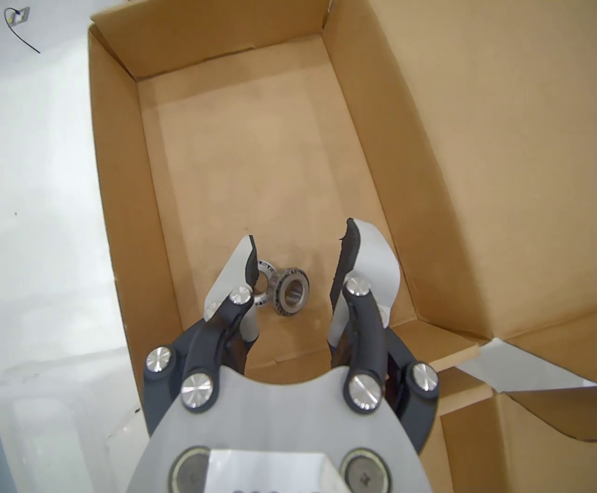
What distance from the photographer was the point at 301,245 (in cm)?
19.7

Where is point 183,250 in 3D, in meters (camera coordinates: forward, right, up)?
(0.196, -0.097, -0.014)

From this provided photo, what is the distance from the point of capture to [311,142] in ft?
0.682

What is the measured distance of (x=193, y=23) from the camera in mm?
182

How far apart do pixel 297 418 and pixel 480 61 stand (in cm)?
21.6

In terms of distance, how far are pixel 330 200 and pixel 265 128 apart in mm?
92

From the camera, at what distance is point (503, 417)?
0.391ft

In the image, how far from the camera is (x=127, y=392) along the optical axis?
184 millimetres

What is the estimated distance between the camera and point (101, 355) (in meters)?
0.188

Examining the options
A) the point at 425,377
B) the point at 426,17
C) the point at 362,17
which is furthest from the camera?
the point at 362,17

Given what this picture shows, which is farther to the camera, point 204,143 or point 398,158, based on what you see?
point 204,143

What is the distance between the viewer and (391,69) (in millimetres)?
152

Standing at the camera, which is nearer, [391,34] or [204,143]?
[391,34]

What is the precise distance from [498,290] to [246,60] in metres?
0.286

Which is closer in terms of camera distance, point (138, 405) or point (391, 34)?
point (391, 34)

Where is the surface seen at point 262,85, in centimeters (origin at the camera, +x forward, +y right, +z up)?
(21.6, -2.9, 14.7)

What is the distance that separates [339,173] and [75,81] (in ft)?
1.001

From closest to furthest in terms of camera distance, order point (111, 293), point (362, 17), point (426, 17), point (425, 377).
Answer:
point (425, 377)
point (426, 17)
point (362, 17)
point (111, 293)

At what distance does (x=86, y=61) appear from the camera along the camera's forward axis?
0.749 feet

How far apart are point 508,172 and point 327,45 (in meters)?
0.200

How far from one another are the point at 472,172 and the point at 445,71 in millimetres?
71

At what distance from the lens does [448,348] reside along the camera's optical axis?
13.3 centimetres

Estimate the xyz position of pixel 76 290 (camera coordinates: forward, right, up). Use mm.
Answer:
(196, -200, -52)
